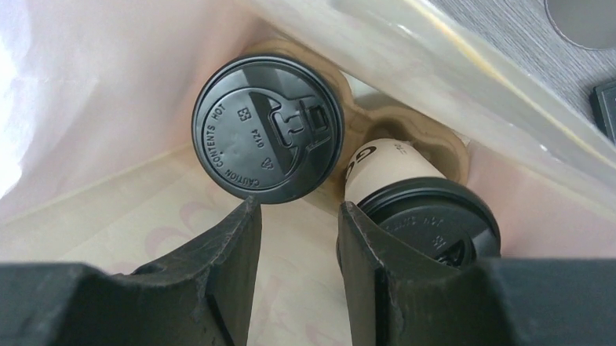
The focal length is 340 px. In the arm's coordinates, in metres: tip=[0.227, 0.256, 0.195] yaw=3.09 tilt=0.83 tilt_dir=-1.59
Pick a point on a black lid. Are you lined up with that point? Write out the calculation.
Black lid: pixel (294, 152)
Where the gripper would land if lowered vertically: (303, 191)
Gap right in the image ≈ -0.004 m
Gap up in the image ≈ 0.023 m
Image right, in the arm's axes = (cos(yaw), sin(yaw)) = (cos(3.09), sin(3.09)) = (-0.999, 0.052)
Image up, in the arm's axes = (-sin(yaw), cos(yaw)) = (-0.052, -0.999)
Move = gap right × image right + gap up × image up = -0.004 × (-0.999, 0.052) + 0.023 × (-0.052, -0.999) = (0.003, -0.023) m
New position = tip + move = (0.227, 0.256) + (0.003, -0.023) = (0.230, 0.233) m
Distance to move = √(0.003² + (-0.023)²) = 0.023 m
Lined up (within 0.02 m)? 0.023 ≥ 0.02, so no
